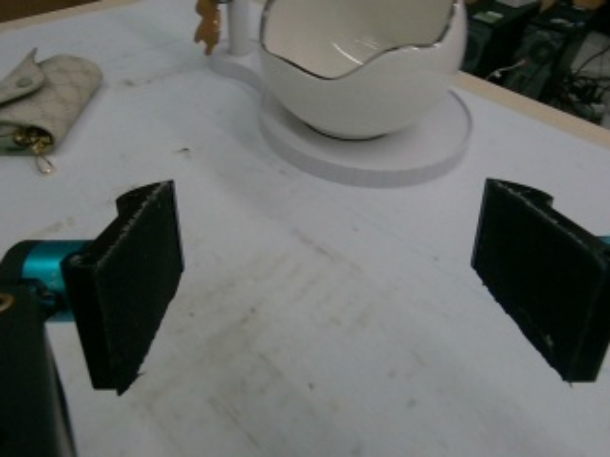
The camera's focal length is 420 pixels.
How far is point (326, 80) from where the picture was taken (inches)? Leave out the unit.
9.4

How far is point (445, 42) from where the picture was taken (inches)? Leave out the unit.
9.2

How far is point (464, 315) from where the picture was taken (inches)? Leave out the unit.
8.4

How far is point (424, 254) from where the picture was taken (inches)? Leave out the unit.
9.5

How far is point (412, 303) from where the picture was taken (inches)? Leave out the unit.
8.6

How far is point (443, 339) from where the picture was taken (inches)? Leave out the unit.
8.0

